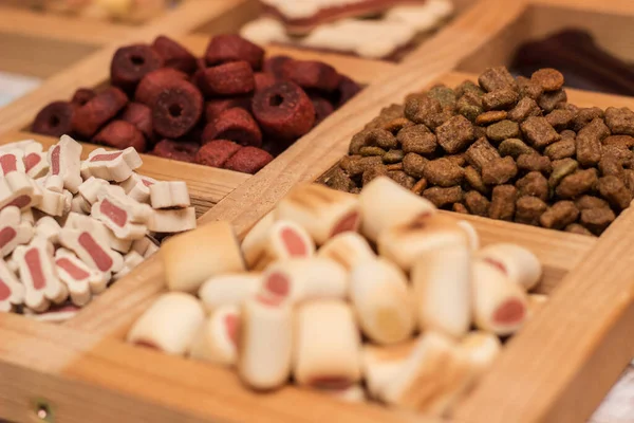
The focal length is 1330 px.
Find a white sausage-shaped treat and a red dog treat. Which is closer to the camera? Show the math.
White sausage-shaped treat: pixel (444, 290), depth ≈ 49.4 cm
Red dog treat: pixel (283, 110), depth ≈ 70.0 cm
Depths: 49.4 < 70.0
Closer to the camera: white sausage-shaped treat
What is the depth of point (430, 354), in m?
0.475
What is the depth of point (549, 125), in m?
0.612
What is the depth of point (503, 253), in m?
0.539
